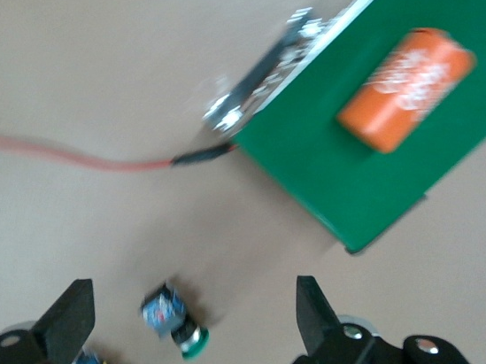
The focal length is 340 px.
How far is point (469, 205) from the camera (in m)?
0.358
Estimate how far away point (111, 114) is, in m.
0.338
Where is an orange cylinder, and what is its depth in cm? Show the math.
Position in the image: (427, 65)
Edges: (360, 138), (451, 39)
Apparent span = √((451 − 360)² + (138 − 39)²) = 134 px
Real span ≈ 9.3 cm
Distance = focal length × real span ÷ apparent span = 340 × 9.3 ÷ 134 = 23.6 cm
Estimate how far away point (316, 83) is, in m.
0.262
